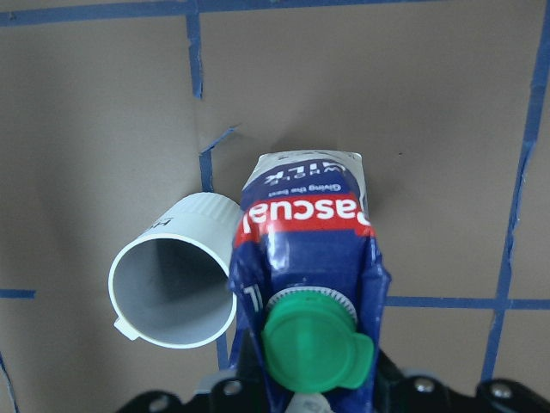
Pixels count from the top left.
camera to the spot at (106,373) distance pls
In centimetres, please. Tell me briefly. It's roughly 40.1 centimeters from the lens.
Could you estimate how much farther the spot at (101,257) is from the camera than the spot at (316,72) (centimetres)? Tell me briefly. The spot at (101,257) sits 6.8 centimeters further back.
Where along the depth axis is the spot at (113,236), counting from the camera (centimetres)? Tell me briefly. 34.9 centimeters from the camera.
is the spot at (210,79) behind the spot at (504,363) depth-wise No
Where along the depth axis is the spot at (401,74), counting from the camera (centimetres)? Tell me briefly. 28.4 centimeters or so.
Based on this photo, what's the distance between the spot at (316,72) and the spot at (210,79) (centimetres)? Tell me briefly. Just about 7.8 centimeters.
